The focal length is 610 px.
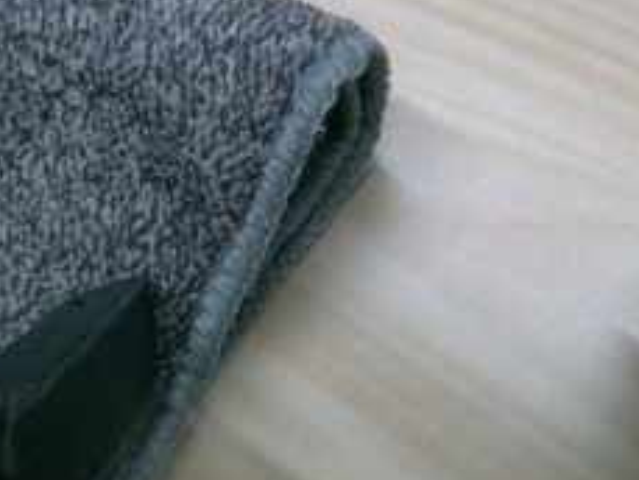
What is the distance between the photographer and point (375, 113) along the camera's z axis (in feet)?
0.32

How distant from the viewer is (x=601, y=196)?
11.4cm

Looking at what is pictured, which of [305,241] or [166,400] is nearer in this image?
[166,400]

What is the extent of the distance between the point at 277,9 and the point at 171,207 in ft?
0.11

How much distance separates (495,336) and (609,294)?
2.2 centimetres

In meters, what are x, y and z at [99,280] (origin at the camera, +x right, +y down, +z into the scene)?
(-0.033, 0.006, 0.093)

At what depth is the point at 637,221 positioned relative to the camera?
11.1cm

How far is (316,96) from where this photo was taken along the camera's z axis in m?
0.08

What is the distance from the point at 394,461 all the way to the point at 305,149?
0.05 m

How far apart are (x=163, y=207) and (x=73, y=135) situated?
21 millimetres

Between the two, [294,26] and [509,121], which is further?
[509,121]

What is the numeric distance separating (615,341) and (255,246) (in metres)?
0.07

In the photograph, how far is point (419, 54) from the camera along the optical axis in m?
0.13

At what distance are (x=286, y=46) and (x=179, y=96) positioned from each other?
1.9cm

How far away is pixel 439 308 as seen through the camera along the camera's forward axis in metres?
0.11

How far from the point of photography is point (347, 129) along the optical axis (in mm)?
96

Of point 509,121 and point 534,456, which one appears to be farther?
point 509,121

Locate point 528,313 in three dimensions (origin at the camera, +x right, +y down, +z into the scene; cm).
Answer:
(3.8, 1.3, 10.6)

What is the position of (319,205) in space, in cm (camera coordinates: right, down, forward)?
(0.0, -0.6, 11.5)

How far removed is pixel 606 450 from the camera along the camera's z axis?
94 mm

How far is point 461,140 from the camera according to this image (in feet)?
0.40
